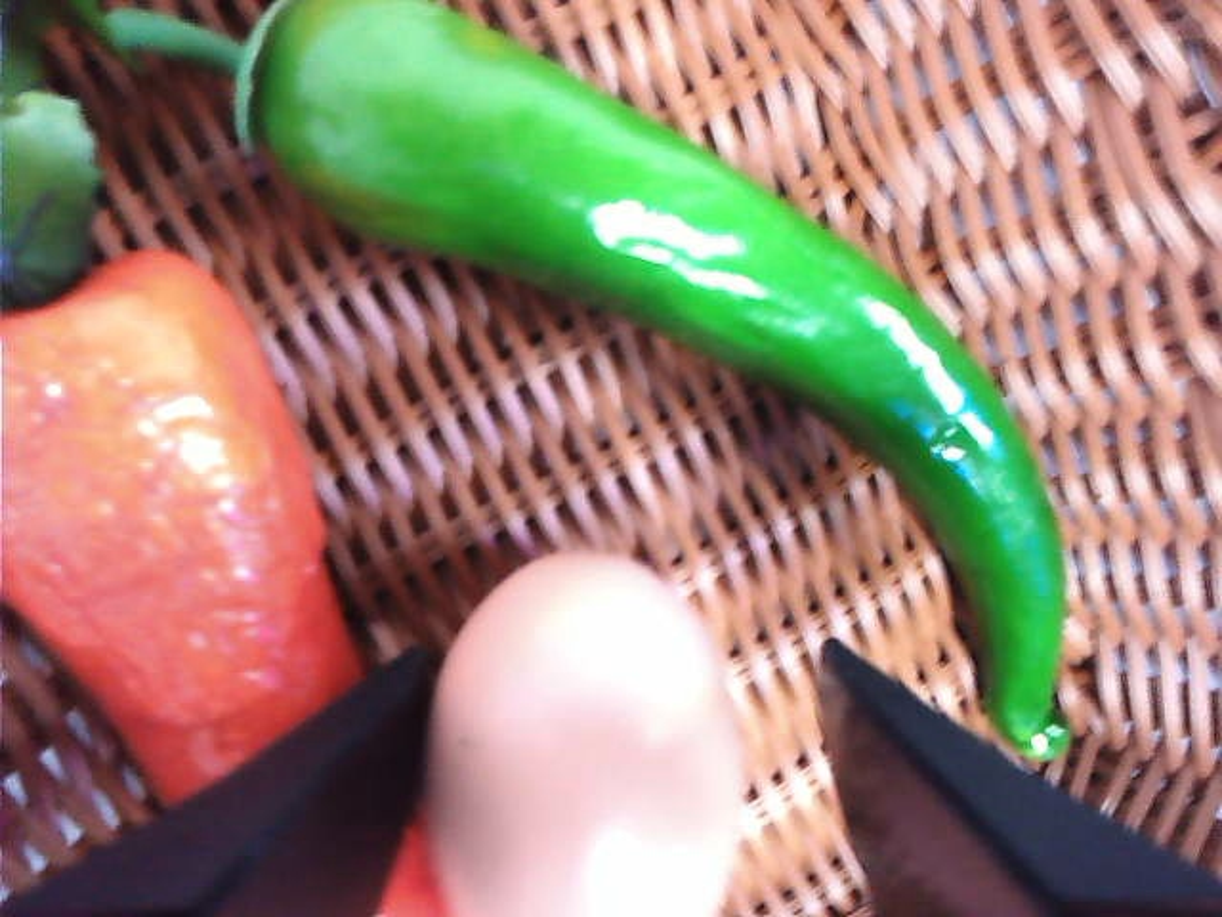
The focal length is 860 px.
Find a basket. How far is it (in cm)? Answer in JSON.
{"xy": [1020, 151], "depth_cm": 12.5}
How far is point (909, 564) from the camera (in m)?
0.15
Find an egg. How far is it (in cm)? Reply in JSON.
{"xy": [583, 788], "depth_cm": 10.4}
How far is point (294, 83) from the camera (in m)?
0.10
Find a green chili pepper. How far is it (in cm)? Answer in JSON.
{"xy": [443, 138], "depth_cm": 10.4}
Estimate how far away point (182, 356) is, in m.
0.10
